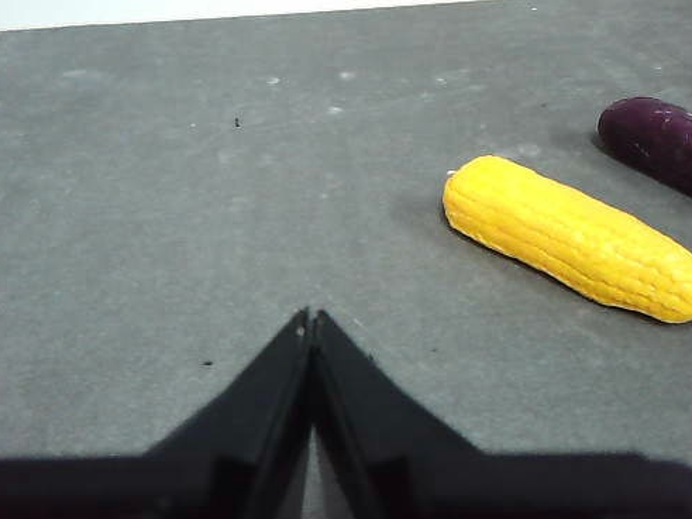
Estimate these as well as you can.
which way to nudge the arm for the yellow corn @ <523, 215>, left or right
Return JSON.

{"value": "right"}

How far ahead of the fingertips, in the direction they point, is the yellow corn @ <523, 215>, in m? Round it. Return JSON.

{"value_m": 0.18}

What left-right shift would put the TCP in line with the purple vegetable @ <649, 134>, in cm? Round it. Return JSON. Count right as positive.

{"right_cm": 20}

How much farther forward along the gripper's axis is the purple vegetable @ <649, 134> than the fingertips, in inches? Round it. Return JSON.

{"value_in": 10}

